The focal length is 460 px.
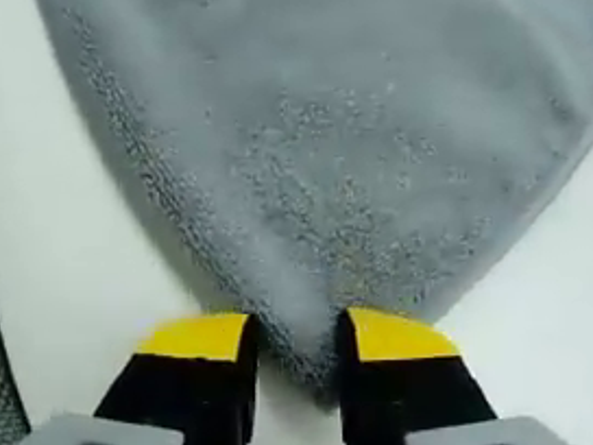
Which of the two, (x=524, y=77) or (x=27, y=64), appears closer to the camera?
(x=27, y=64)

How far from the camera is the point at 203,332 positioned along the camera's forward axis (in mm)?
102

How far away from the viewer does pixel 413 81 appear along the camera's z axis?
167 mm

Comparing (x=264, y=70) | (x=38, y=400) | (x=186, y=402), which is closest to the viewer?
(x=186, y=402)

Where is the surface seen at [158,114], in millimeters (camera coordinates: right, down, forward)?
(-47, -36, 150)

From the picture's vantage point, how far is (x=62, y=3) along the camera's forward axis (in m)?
0.17

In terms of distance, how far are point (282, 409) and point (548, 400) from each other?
8.8 centimetres

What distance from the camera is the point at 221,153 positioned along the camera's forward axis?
5.82 inches

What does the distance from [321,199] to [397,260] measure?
0.101ft

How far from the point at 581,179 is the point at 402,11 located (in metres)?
0.11

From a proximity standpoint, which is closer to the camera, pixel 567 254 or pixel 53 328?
pixel 53 328

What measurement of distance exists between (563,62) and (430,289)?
135 millimetres

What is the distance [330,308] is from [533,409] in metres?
0.08

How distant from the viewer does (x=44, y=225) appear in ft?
0.44

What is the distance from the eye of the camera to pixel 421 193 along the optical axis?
0.494 ft

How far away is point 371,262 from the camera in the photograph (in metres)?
0.14

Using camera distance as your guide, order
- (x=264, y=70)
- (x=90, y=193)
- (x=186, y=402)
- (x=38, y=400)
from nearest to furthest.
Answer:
(x=186, y=402), (x=38, y=400), (x=90, y=193), (x=264, y=70)

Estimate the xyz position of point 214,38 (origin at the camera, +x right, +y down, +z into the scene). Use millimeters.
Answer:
(-32, -70, 164)

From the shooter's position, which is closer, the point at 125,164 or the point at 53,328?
the point at 53,328

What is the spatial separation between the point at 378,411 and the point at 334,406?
5.4cm

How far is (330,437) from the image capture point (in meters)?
0.12

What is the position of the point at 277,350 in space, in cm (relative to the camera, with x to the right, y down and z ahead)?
(-0.5, 3.7, 13.0)

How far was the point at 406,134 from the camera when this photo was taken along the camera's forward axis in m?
0.16
